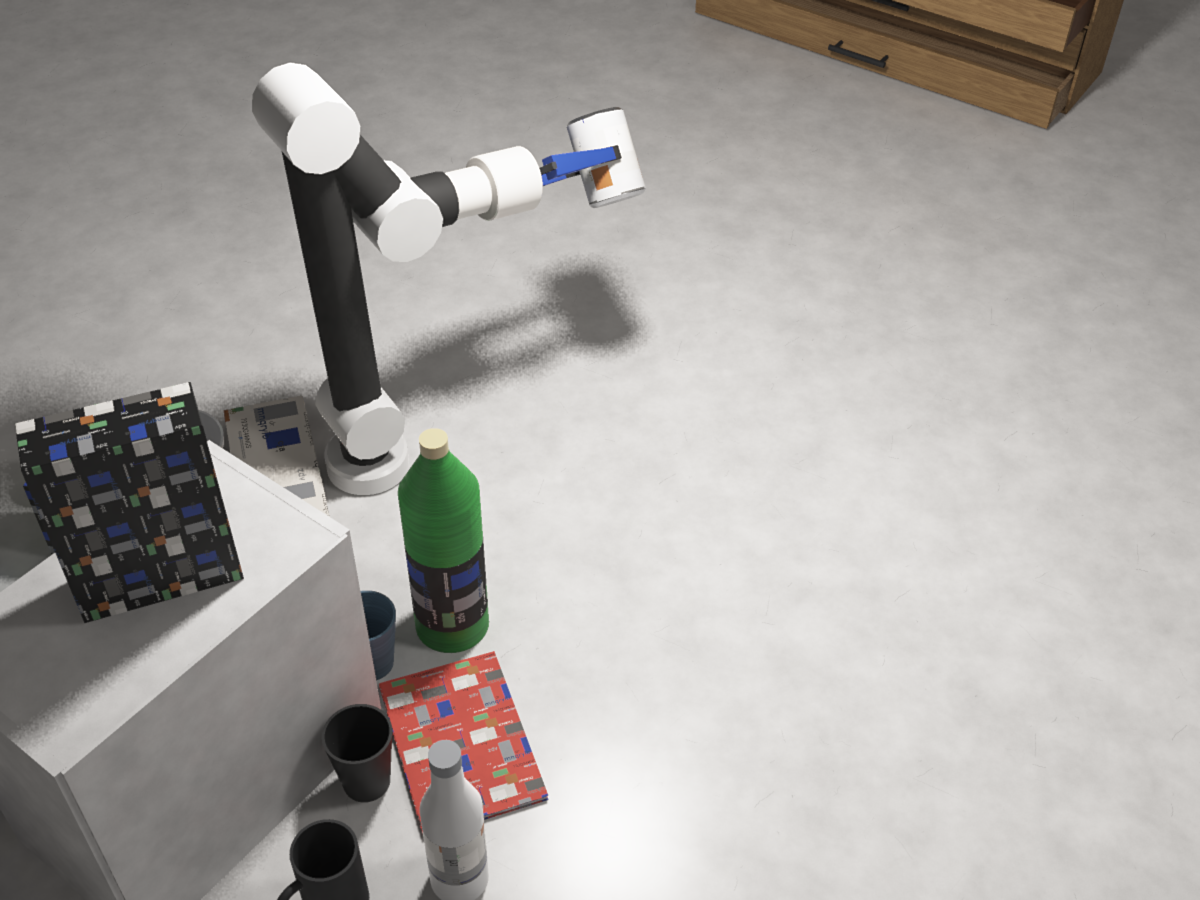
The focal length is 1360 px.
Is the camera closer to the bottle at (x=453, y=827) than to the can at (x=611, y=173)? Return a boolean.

True

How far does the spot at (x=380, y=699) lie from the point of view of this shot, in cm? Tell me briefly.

Around 155 cm.

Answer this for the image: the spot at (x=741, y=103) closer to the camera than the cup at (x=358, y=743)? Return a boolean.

False

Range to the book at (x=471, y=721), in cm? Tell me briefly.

Looks like 152 cm.

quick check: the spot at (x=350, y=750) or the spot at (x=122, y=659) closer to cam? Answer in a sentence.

The spot at (x=122, y=659) is in front.

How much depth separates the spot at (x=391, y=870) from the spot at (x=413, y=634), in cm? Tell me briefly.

Roughly 21 cm farther from the camera.

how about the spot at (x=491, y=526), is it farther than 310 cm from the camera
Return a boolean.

False

